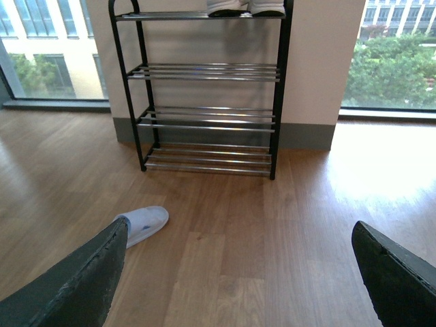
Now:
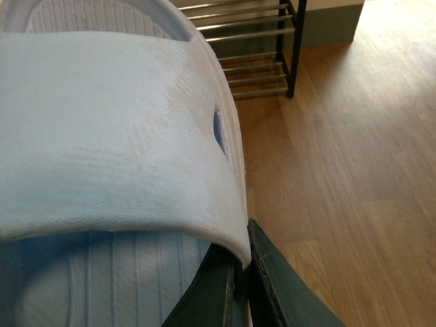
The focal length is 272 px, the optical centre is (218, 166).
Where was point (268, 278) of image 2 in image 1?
on the gripper
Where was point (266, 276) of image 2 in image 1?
on the gripper
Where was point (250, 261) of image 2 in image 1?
on the gripper
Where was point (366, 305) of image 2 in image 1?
out of view
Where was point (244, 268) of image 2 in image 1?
on the gripper
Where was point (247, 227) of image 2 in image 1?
on the gripper
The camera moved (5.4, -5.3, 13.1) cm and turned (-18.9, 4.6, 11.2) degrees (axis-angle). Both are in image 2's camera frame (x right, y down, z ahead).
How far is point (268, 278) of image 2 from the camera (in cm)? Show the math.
Match in image 1: it moves with the camera, so can't triangulate
Depth by eye ≈ 6.8 cm
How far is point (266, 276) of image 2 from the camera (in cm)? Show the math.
Match in image 1: it moves with the camera, so can't triangulate
Depth by eye ≈ 6.9 cm
